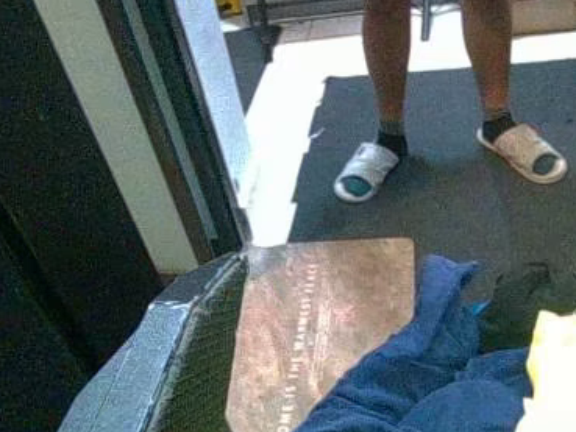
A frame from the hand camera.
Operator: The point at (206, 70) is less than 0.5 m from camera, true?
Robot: no
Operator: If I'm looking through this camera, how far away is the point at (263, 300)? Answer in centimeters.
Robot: about 118.1 cm
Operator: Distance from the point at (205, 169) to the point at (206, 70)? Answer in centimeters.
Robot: about 18.3 cm
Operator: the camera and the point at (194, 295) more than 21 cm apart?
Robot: no
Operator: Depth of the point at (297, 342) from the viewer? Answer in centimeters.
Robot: about 108.5 cm
